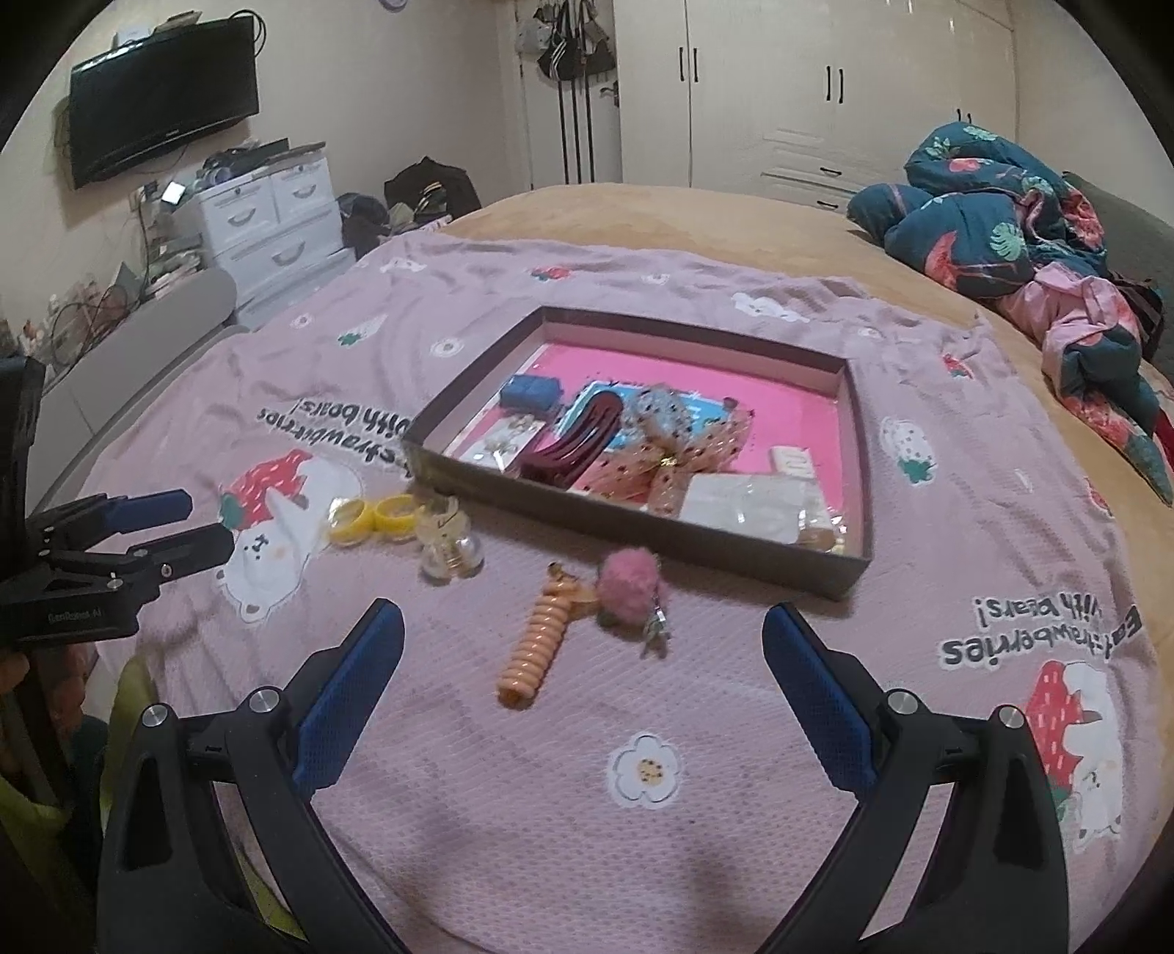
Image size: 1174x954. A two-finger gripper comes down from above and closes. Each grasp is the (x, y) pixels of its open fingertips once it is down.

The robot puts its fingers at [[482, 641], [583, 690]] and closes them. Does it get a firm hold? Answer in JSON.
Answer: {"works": true}

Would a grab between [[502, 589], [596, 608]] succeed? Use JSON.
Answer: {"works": false, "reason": "blocked"}

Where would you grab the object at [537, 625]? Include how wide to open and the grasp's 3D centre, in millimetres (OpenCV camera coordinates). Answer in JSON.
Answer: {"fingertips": [[511, 713], [575, 569]], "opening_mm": 88, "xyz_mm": [-19, 78, 218]}

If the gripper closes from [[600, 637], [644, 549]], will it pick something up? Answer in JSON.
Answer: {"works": false, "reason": "blocked"}

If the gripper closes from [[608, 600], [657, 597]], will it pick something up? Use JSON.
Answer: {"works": false, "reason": "too_narrow"}

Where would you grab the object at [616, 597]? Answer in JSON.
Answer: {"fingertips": [[576, 599], [688, 597]]}

